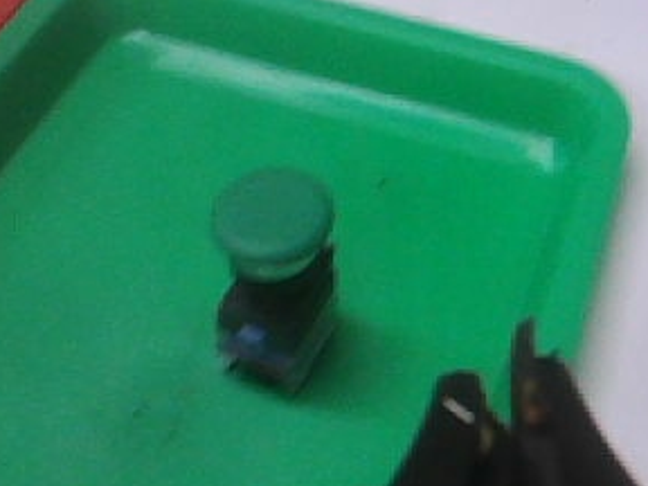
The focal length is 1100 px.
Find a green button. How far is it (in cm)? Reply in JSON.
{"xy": [275, 212], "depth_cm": 34.1}
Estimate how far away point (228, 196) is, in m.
0.344
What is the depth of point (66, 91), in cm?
47.2
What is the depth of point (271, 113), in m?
0.475
